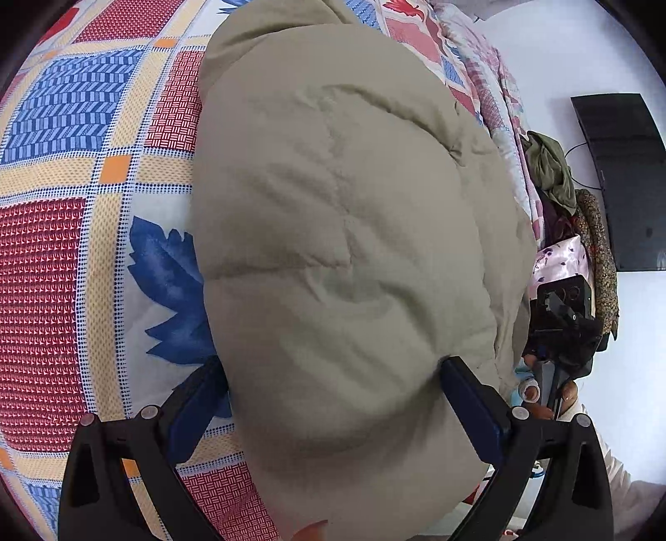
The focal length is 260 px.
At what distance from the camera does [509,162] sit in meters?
0.52

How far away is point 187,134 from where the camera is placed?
10.3cm

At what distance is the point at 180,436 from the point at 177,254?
0.256 ft

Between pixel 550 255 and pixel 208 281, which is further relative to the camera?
pixel 550 255

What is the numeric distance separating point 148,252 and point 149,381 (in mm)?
59

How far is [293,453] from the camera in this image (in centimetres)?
9.3

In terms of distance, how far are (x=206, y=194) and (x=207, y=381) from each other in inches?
2.91

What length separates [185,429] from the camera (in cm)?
6.7

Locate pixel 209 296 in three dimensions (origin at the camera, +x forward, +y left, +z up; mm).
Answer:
(93, 50, -4)

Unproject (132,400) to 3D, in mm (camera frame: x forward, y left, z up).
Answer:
(82, 93, -53)

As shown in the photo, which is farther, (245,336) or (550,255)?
(550,255)

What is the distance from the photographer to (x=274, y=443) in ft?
0.30

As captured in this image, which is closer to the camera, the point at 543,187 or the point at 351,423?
the point at 351,423

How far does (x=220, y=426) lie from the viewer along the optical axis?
107 mm

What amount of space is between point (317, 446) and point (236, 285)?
0.240 feet

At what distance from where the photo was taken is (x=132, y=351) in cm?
8.5

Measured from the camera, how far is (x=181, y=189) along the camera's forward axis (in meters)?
0.10
